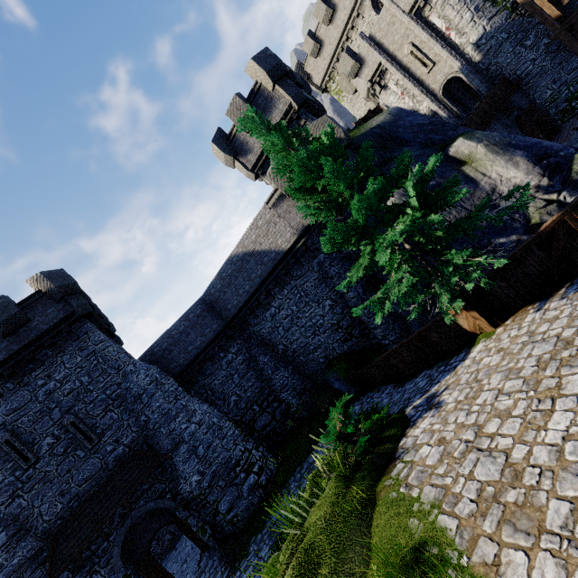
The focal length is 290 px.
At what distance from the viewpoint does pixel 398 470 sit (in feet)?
18.1

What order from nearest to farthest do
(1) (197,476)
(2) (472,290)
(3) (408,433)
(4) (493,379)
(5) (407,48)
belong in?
1. (4) (493,379)
2. (3) (408,433)
3. (2) (472,290)
4. (1) (197,476)
5. (5) (407,48)

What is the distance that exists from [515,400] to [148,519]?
1827 cm

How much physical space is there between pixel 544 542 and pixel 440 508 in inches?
54.5

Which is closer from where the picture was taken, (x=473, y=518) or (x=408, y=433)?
(x=473, y=518)

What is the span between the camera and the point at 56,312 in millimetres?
15906

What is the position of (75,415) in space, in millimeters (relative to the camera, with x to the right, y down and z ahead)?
(-10999, 6534, 14883)

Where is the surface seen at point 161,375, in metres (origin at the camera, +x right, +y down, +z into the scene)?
(-7.49, 5.05, 16.94)

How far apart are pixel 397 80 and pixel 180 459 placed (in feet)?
106

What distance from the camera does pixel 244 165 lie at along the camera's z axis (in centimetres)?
1952

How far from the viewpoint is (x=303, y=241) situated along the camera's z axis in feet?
51.4

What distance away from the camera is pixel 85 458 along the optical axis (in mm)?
14461

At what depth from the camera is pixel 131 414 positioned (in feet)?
51.6

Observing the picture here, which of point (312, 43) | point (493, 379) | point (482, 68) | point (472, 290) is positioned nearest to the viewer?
point (493, 379)

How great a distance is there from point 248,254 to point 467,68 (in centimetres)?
2154

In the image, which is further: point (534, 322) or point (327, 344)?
point (327, 344)

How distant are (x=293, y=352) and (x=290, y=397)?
113 inches

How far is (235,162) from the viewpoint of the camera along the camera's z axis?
19.8m

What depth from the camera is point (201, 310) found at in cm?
1969

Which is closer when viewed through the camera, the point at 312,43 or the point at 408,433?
the point at 408,433

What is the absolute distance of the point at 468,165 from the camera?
12430 millimetres

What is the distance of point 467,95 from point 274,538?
3487cm

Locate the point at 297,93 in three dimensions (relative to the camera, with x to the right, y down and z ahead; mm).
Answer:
(504, -11480, 16969)
